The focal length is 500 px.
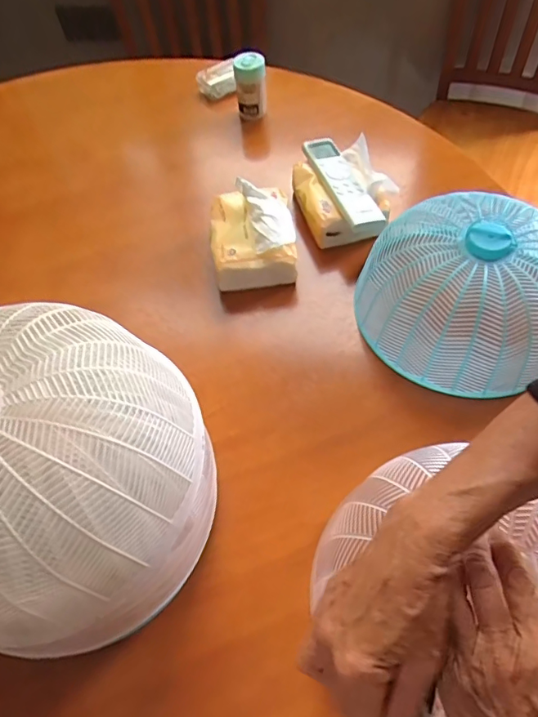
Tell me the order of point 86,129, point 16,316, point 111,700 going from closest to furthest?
point 16,316, point 111,700, point 86,129

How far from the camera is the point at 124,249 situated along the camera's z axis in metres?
0.657

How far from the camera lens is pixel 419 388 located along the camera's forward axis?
526 mm

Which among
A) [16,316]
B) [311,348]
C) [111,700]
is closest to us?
[16,316]

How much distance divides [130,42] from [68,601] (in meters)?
1.443

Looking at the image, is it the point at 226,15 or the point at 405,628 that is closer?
the point at 405,628

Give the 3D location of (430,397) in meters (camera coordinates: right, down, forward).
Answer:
(0.169, 0.041, 0.521)

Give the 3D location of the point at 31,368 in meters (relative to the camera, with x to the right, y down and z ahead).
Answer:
(-0.153, 0.007, 0.321)

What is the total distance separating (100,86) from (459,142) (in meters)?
0.831

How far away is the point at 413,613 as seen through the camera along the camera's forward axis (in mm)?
266

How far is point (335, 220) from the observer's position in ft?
1.966

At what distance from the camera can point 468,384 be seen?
50.6 centimetres

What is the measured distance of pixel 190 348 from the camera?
0.578m

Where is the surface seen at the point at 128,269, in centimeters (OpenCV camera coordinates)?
(-18.0, -11.4, 63.7)

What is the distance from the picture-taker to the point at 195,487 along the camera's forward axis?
1.236ft

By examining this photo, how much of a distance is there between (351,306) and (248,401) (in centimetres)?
16.8

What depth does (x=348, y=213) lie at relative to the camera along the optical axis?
0.597 metres

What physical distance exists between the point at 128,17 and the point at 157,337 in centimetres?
112.2

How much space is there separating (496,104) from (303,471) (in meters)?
1.252

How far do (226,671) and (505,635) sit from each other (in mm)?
235

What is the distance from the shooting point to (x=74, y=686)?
39.7cm

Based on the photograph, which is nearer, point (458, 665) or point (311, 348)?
point (458, 665)

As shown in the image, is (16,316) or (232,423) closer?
(16,316)
